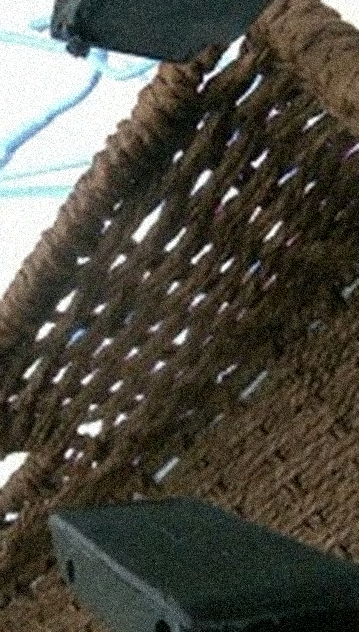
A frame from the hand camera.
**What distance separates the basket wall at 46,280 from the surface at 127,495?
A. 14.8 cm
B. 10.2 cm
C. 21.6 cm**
A

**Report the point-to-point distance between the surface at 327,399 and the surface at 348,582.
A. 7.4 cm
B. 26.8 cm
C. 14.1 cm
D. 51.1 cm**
C

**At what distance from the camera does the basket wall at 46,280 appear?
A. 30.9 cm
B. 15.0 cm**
B

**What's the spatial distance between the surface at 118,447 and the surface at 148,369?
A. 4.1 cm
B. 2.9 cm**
A

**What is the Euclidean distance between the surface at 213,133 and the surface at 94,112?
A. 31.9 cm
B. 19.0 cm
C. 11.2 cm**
B

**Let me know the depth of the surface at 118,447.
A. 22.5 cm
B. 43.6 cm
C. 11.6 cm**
A

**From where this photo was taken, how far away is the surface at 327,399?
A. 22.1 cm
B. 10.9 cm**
A

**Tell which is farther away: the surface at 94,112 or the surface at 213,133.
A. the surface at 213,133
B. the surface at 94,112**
B

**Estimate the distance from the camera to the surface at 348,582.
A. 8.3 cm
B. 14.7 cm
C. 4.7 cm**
A

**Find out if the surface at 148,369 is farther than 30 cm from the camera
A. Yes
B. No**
B

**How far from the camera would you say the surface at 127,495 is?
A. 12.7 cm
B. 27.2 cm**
B

